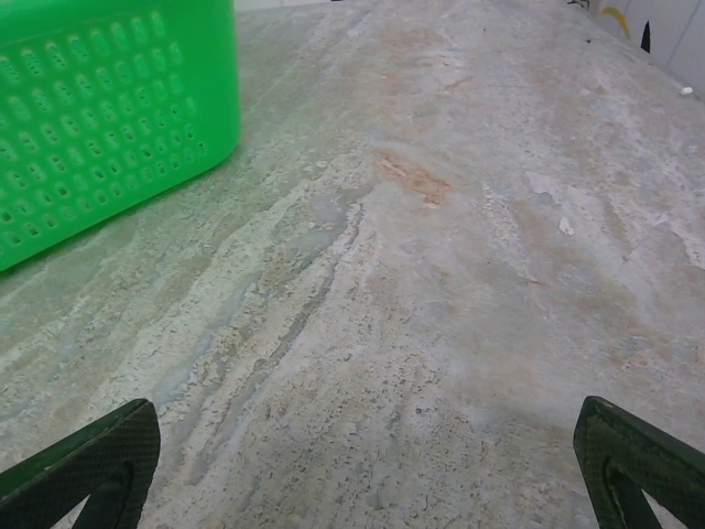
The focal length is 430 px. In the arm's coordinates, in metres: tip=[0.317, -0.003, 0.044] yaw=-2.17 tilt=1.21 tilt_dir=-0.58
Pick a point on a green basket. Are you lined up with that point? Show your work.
Green basket: pixel (118, 90)
Going straight down, the gripper lands at: (373, 477)
Error right in the picture ≈ -0.091 m
Error up in the picture ≈ 0.119 m
Picture right, in the arm's axes = (cos(yaw), sin(yaw)) = (cos(-2.17), sin(-2.17)) = (-0.564, -0.826)
Picture up, in the arm's axes = (-sin(yaw), cos(yaw)) = (0.826, -0.564)
Move = error right × picture right + error up × picture up = -0.091 × (-0.564, -0.826) + 0.119 × (0.826, -0.564) = (0.150, 0.008) m
New position = tip + move = (0.317, -0.003) + (0.150, 0.008) = (0.467, 0.005) m
Distance to move = √(0.150² + 0.008²) = 0.150 m
Lined up (within 0.02 m)? 0.150 ≥ 0.02, so no
